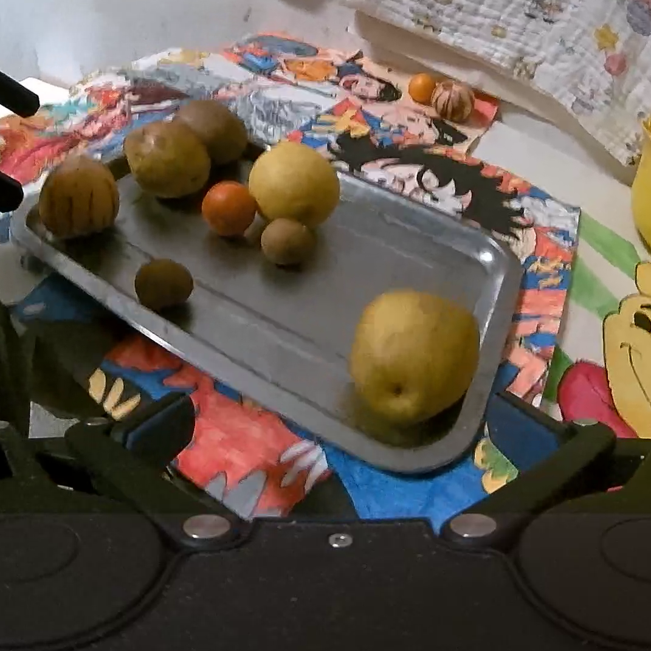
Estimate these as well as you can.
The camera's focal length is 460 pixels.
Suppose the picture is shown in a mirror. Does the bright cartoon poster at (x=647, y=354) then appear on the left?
yes
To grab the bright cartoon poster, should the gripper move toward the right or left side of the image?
right
